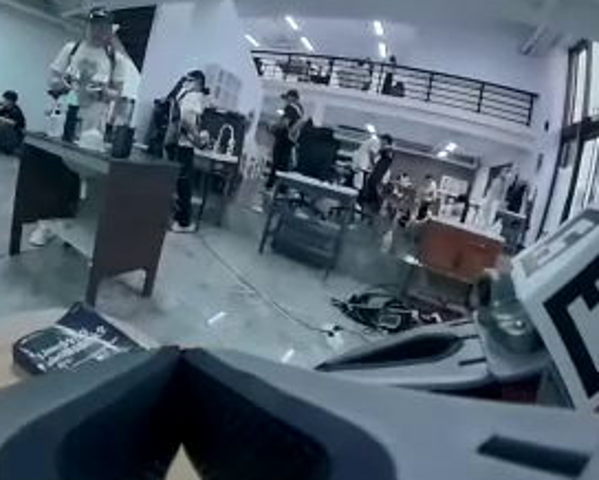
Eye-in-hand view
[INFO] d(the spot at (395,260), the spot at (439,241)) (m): 0.5
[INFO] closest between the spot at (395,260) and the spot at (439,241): spot at (439,241)
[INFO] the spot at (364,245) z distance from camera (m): 3.3
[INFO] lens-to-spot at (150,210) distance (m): 1.4
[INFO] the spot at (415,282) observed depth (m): 3.1
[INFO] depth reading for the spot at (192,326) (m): 1.6
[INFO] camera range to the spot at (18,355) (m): 0.4
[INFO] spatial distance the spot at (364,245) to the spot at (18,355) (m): 3.0
